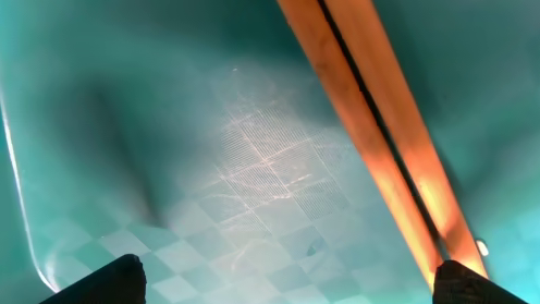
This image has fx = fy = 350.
1. Does the point at (0, 5) lie beyond 4 centimetres of the camera?
yep
2. Which one is farther, camera-wise: the point at (22, 264) or the point at (124, 166)? Answer in a sentence.
That would be the point at (22, 264).
3. Give me the range from the camera to the point at (34, 214). A rough figure will do. Tell me briefly.
Maybe 11 centimetres.
4. How far back from the lens is the wooden chopsticks at (378, 125)? A rough figure will do. Answer in a sentence.
I'd say 8 centimetres.
5. The point at (0, 5) to the wooden chopsticks at (378, 125), how far? A rough figure will do. Tell me briefly.
Around 8 centimetres.
6. How far away from the viewer does the point at (289, 130) sit? A rough figure will do. Tell me briefly.
Somewhere near 8 centimetres.
